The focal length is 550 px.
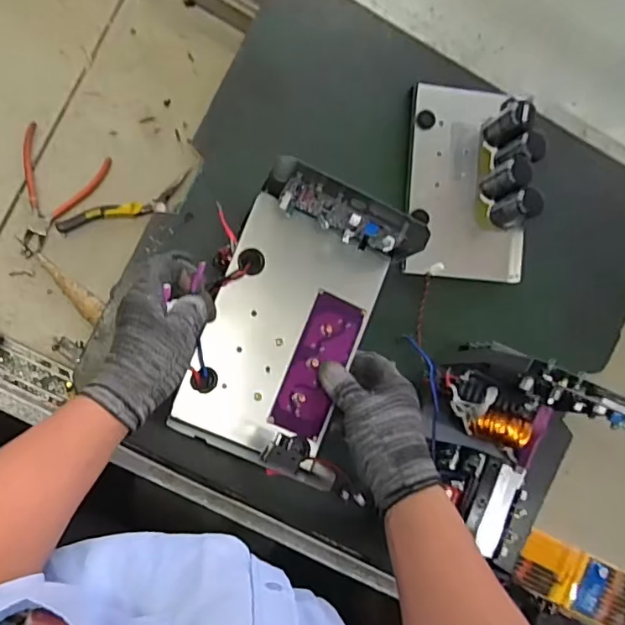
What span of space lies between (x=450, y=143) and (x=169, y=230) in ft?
1.173

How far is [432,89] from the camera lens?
2.400 ft

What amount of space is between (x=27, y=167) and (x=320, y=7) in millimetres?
409

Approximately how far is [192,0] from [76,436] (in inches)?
25.04

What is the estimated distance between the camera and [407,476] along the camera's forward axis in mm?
454

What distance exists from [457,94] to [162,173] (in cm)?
37.7

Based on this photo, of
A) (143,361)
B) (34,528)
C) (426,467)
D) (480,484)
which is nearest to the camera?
(34,528)

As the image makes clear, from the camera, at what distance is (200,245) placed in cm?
63.5

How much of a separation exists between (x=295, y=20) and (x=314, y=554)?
25.13 inches

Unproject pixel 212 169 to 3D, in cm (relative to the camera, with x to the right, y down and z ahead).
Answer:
(-12.3, -16.6, 66.1)

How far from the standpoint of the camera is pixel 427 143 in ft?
2.397

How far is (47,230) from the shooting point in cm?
66.4

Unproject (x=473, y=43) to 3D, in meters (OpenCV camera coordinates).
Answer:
(0.190, -0.330, 0.781)

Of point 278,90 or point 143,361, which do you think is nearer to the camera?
point 143,361

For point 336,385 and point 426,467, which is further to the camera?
point 336,385

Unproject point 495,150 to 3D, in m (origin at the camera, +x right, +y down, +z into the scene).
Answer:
(0.215, -0.192, 0.753)

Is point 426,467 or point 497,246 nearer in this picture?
point 426,467

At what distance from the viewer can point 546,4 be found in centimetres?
81.8

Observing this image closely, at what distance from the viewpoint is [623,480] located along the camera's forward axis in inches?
36.20

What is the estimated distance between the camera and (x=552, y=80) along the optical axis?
791 millimetres

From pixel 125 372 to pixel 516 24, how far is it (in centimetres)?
68.2

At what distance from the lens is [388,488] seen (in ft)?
1.506

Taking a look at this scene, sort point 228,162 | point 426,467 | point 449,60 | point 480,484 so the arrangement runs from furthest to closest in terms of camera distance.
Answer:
1. point 449,60
2. point 228,162
3. point 480,484
4. point 426,467
